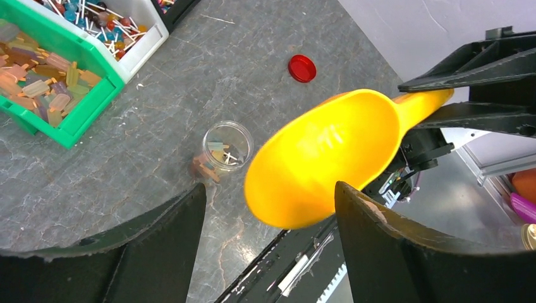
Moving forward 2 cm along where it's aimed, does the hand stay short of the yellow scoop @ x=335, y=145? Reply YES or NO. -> YES
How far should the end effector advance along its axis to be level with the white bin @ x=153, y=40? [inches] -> The white bin @ x=153, y=40 is 13.0 in ahead.
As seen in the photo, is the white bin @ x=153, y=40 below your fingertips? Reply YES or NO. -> NO.
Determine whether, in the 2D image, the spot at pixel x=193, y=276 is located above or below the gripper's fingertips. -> The spot at pixel x=193, y=276 appears below the gripper's fingertips in the 2D image.
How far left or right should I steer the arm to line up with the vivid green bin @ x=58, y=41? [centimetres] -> Roughly 27.3 cm to the left.
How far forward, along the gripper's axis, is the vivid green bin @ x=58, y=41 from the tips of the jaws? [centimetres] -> It's 25.4 cm.
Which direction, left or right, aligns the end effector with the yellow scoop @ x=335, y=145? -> Right, that's it.
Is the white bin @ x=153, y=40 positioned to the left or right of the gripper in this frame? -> That's left.
